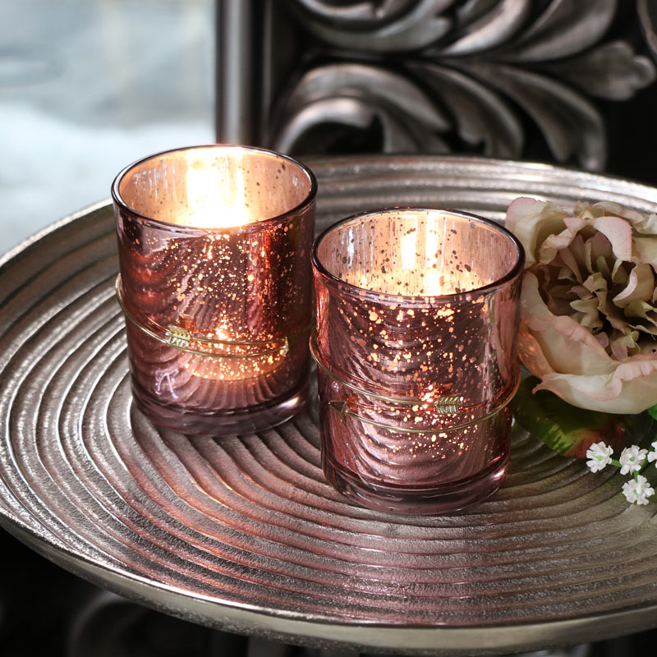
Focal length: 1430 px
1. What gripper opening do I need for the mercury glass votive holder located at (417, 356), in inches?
Approx. 2.7 in
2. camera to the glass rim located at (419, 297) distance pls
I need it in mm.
Approx. 465 mm
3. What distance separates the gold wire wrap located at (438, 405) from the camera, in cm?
Approx. 47.9 cm
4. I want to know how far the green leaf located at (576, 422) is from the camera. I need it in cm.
Approx. 52.2 cm
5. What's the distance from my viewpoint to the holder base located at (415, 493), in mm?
Approx. 492 mm
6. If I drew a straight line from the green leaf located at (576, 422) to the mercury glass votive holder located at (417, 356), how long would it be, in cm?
Approx. 8.2 cm
